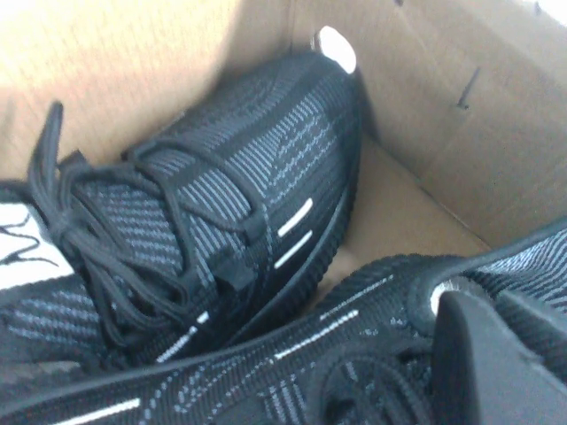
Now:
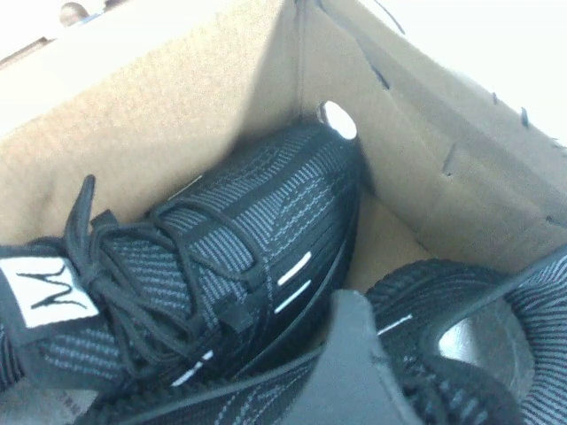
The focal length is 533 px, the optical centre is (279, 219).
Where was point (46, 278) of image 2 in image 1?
[7, 230]
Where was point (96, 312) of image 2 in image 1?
[70, 270]
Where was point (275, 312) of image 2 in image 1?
[275, 267]
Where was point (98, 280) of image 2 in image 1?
[71, 231]
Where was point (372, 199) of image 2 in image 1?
[371, 142]
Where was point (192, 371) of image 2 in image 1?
[187, 337]
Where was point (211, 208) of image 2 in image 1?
[199, 148]
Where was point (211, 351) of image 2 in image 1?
[206, 313]
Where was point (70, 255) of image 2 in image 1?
[35, 201]
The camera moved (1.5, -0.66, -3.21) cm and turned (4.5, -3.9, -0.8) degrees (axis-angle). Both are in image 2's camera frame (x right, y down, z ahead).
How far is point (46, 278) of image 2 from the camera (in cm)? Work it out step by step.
In image 1: (7, 230)
Lens distortion: small
Corrected for the turn = (7, 230) rotated by (-4.5, 3.9, 0.8) degrees = (50, 268)
Disparity in y = 268 - 278 = -10 px
Pixels from centre = 268 - 219 = 49 px
Depth = (focal length * move down - pixels from centre * move ahead) / disparity = (533 * (-0.66) - 49 * (-3.21)) / (-10) = (-351.78 - (-157.29)) / (-10) = -194.49 / (-10) = 19.4 cm
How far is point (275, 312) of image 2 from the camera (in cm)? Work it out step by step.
In image 1: (275, 267)
Lens distortion: small
Corrected for the turn = (275, 267) rotated by (-4.5, 3.9, 0.8) degrees = (311, 310)
Disparity in x = 311 - 275 = 36 px
Pixels from centre = 311 - 279 = 32 px
Depth = (focal length * move right - pixels from centre * move ahead) / disparity = (533 * 1.5 - 32 * (-3.21)) / 36 = (799.5 - (-102.72)) / 36 = 902.22 / 36 = 25.1 cm
